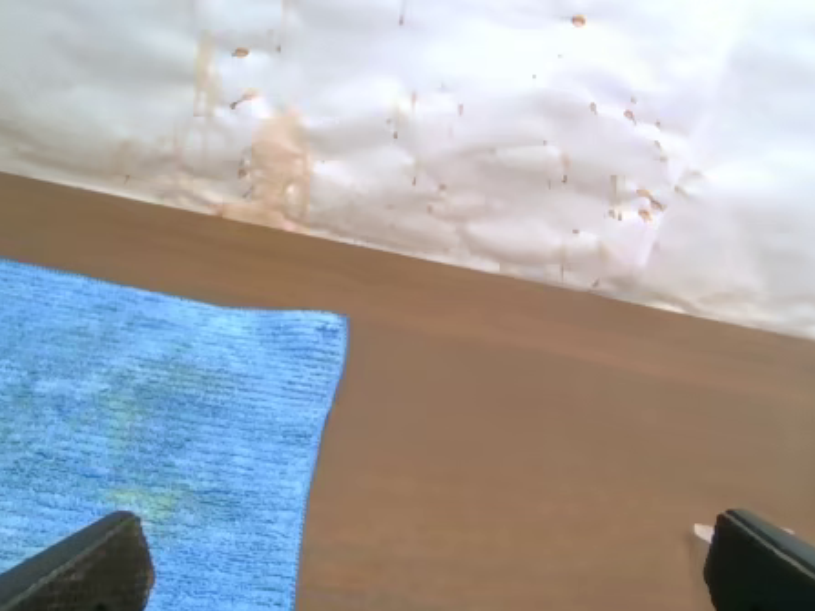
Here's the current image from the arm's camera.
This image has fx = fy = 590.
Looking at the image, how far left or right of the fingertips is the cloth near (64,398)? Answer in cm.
left: 21.2 cm

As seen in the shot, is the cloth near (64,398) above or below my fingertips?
above

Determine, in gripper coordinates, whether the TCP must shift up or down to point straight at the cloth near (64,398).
down

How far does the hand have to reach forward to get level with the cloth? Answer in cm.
about 19.8 cm

